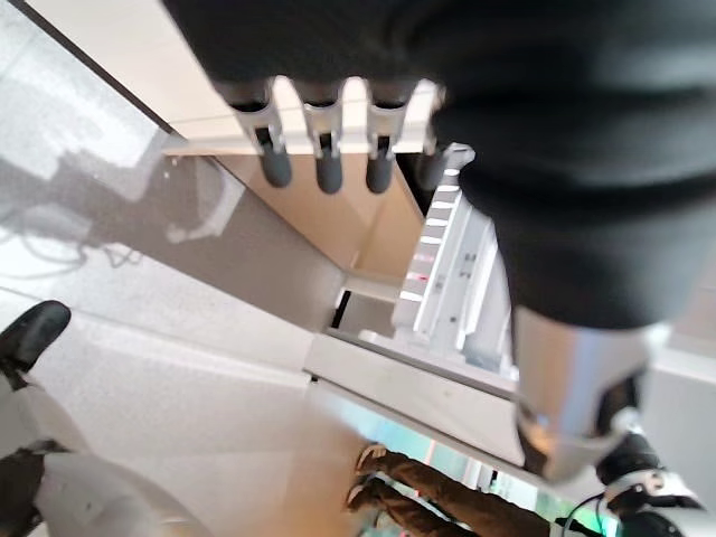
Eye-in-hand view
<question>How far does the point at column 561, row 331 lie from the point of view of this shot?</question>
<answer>7.8 centimetres</answer>
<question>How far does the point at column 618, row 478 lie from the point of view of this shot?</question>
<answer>37.3 centimetres</answer>
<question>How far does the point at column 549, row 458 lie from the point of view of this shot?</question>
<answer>13.0 centimetres</answer>
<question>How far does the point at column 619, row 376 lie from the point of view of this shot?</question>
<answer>8.4 centimetres</answer>
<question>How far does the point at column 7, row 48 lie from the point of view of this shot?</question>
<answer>55.9 centimetres</answer>
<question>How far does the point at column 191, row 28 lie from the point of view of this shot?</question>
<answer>7.0 centimetres</answer>
